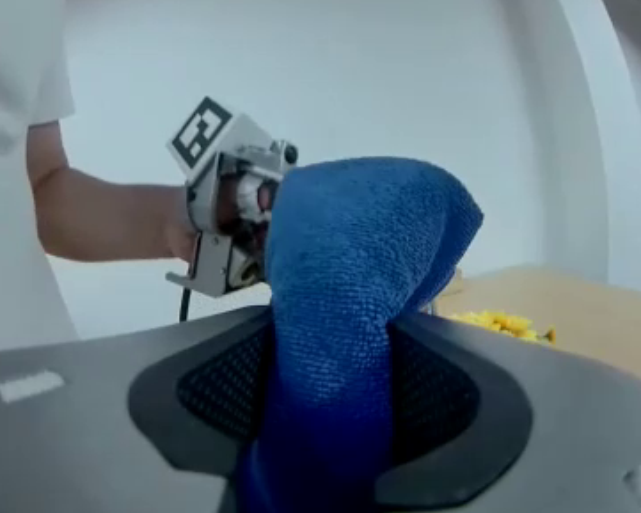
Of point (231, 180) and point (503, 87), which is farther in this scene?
point (503, 87)

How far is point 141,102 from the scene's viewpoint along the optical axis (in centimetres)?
76.7

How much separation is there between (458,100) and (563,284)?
815 millimetres

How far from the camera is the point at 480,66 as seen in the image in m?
0.86

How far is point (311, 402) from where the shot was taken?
0.312 ft

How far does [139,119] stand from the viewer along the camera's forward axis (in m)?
0.78

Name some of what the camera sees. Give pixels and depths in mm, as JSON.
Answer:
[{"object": "bunched blue cloth", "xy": [356, 332], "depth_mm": 89}]

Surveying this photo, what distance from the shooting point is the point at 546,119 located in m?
0.93

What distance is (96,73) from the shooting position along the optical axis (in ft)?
2.37

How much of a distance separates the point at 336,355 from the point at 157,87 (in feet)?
3.60

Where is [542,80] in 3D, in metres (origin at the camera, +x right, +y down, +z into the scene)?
(1.106, -0.782, 0.879)

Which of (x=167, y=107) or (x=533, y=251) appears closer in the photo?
(x=167, y=107)

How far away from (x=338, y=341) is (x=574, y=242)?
1482mm

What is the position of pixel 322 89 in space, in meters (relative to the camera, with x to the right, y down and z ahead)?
(0.003, -0.589, 0.829)

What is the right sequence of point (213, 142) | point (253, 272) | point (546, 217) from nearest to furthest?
point (213, 142), point (253, 272), point (546, 217)

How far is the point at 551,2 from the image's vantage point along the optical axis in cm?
62.4

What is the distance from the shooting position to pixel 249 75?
789mm
